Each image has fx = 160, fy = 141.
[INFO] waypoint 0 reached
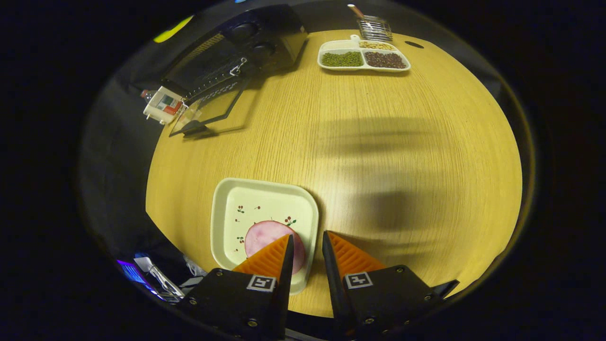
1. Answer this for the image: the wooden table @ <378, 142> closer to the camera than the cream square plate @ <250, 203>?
Yes
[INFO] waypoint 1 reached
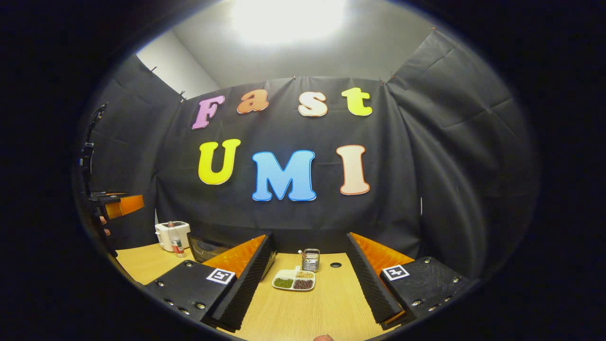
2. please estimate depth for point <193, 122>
Somewhere near 91.3cm.
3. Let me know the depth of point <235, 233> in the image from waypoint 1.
About 75.4cm.
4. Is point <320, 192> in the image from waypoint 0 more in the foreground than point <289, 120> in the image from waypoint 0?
Yes
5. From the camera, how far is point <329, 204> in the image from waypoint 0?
15.3cm, roughly.
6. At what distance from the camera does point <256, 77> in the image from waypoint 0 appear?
I'd estimate 26.4cm.
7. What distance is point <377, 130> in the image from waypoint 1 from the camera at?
81.2cm from the camera.
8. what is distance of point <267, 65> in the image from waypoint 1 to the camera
Roughly 179.5cm.
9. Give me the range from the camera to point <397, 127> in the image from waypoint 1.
I'd estimate 78.5cm.
